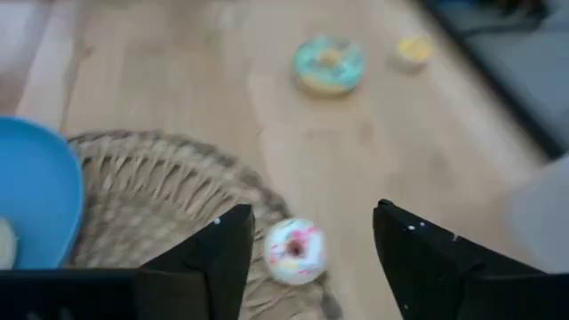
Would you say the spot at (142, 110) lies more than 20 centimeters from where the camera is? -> Yep
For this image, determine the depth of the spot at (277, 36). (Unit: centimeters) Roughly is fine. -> 39 centimeters
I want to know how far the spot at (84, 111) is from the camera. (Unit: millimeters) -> 291 millimeters
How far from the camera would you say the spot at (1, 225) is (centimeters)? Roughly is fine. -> 19 centimeters
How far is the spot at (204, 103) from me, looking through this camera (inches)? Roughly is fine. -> 12 inches
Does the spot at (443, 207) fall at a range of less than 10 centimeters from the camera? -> Nope
